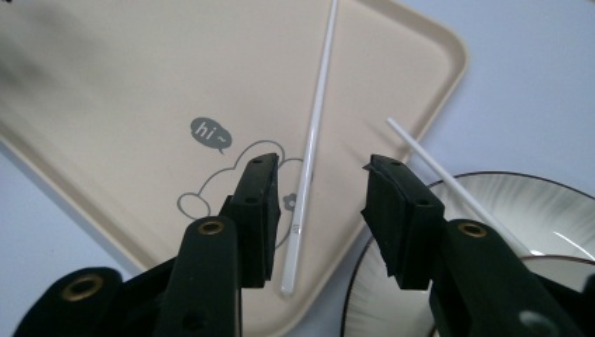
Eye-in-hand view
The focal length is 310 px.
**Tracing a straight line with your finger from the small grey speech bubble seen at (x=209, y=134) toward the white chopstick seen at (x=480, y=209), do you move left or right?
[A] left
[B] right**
B

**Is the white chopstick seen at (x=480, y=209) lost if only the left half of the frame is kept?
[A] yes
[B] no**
A

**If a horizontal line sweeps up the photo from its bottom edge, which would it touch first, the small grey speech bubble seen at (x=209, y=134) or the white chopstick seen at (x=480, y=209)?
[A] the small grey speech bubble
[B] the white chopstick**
B

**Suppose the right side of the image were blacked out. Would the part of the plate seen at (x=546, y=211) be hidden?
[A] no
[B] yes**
B

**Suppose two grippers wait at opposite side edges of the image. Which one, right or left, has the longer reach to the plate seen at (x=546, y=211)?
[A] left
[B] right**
A

